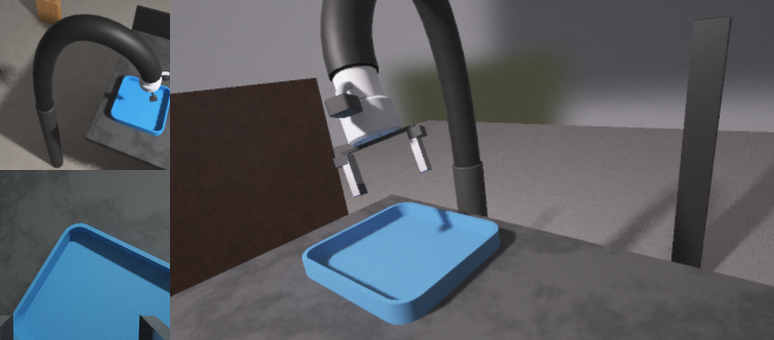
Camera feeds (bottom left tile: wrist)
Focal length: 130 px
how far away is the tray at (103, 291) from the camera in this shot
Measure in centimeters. roughly 23.6 centimeters
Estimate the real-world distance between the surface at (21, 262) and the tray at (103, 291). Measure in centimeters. roughly 19.4 centimeters
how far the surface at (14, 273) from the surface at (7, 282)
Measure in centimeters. roughly 2.5 centimeters
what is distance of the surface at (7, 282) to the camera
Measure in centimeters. roughly 29.0 centimeters
